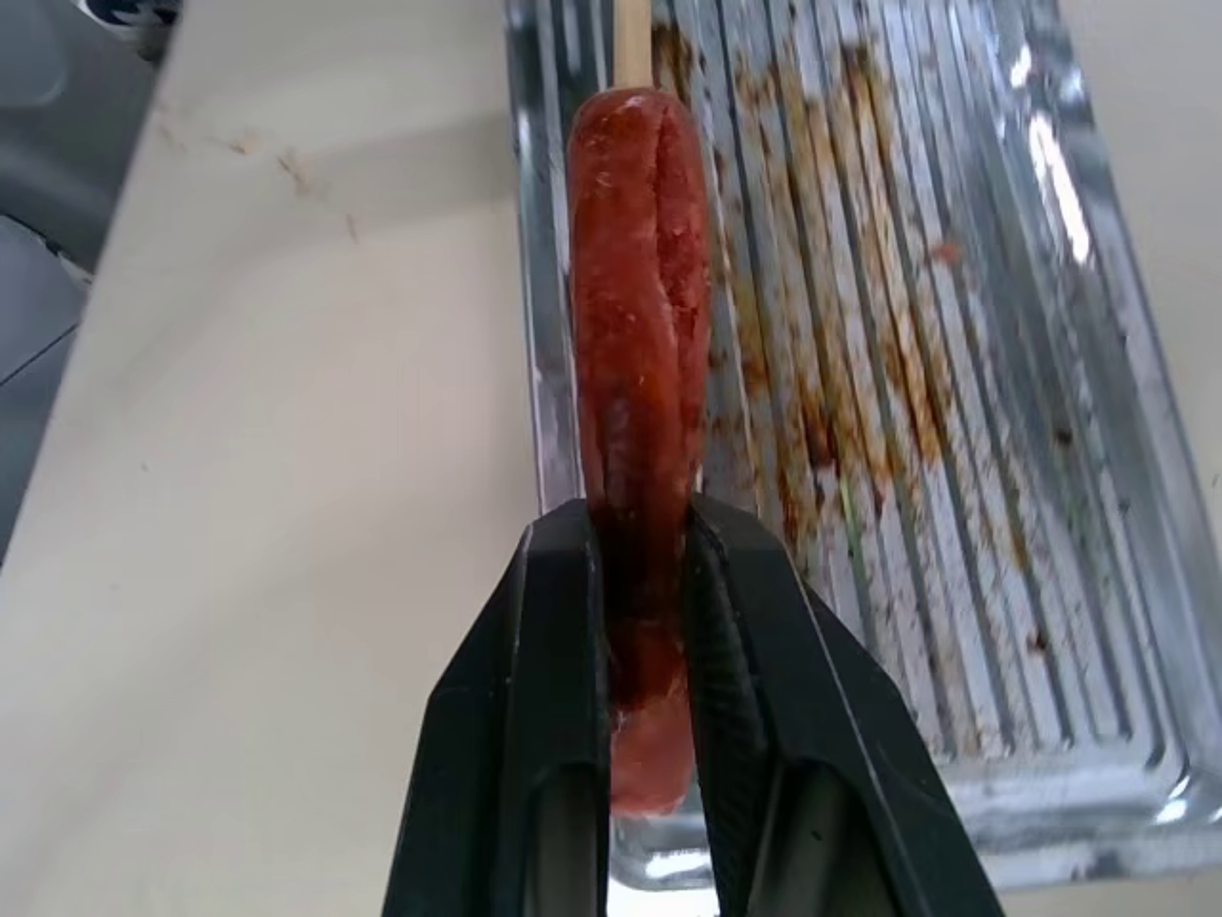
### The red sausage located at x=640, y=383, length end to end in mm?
93 mm

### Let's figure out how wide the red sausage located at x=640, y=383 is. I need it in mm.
15 mm

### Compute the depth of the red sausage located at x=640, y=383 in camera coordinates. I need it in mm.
88 mm

